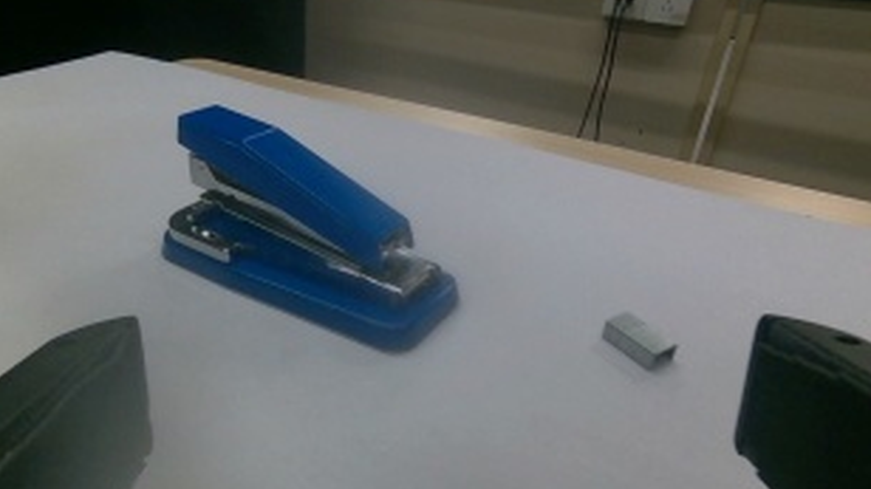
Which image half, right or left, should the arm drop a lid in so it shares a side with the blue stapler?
left
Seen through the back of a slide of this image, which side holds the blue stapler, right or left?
right
